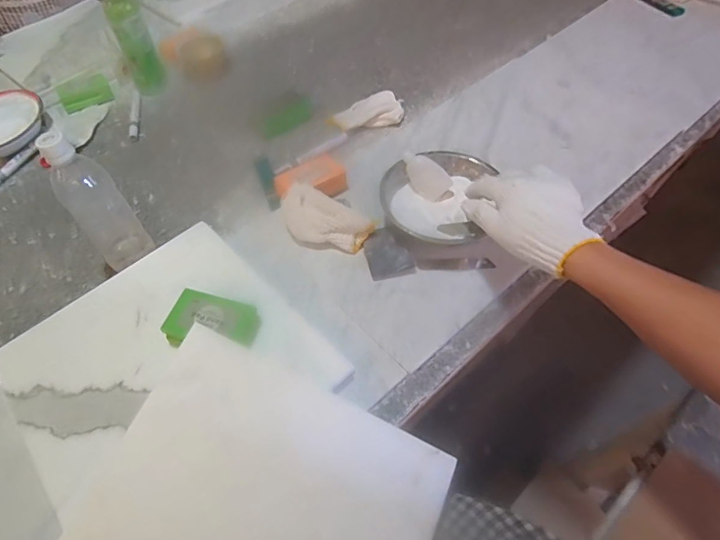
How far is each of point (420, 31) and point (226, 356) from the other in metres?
0.814

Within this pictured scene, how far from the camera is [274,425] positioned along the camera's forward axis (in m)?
0.426

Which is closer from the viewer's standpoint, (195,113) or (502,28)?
(195,113)

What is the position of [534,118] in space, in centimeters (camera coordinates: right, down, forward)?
(27.9, -24.7, 74.4)

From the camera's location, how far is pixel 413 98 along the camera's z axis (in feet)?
2.601

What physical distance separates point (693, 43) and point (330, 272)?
80.1 cm

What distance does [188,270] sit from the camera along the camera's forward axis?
542 millimetres

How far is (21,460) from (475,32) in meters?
1.028

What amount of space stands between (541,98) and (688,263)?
1.188 metres

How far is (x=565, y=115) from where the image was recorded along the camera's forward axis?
2.459 ft

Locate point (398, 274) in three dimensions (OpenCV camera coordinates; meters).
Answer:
(0.047, 0.006, 0.564)

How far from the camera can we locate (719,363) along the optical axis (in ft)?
1.200

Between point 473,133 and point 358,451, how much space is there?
532 millimetres

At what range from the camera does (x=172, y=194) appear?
66.1 cm

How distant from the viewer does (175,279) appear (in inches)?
20.93

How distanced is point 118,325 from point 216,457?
203mm

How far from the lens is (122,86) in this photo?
0.819m

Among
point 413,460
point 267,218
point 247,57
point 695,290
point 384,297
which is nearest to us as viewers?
point 695,290

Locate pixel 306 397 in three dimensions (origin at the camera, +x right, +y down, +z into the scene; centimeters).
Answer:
(-5.7, 13.0, 44.0)

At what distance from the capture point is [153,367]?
463 mm

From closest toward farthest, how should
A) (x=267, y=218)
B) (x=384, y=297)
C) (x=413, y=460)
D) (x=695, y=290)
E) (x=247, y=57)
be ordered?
1. (x=695, y=290)
2. (x=413, y=460)
3. (x=384, y=297)
4. (x=267, y=218)
5. (x=247, y=57)

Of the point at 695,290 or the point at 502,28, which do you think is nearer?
the point at 695,290

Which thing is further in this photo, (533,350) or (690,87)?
(533,350)
